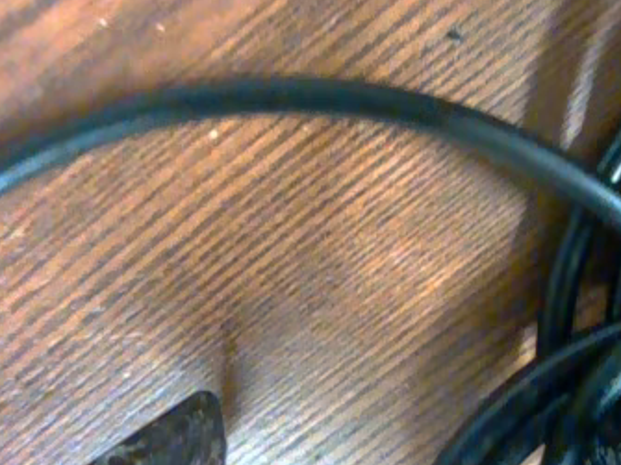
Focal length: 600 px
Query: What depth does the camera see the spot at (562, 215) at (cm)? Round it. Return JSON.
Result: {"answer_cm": 10}
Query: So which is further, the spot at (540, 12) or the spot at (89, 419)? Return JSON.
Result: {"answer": "spot at (89, 419)"}
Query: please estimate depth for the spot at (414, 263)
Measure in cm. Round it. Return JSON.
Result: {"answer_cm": 10}
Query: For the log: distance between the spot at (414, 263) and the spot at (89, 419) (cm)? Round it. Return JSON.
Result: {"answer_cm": 6}
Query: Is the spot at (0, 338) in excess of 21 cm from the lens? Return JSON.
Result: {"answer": false}
